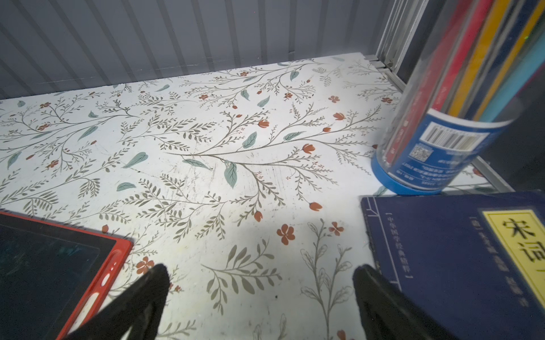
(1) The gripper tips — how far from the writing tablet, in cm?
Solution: 19.4
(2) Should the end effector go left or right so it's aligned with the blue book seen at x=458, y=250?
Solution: right
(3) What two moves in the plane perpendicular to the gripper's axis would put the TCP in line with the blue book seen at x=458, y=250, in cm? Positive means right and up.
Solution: 14.4, -2.8
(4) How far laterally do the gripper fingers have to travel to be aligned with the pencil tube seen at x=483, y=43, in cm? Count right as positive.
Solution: 12.1
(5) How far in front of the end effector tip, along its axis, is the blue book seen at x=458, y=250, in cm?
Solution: 3.9
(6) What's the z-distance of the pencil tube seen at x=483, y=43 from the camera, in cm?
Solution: 10.5
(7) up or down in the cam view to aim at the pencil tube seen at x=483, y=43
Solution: up
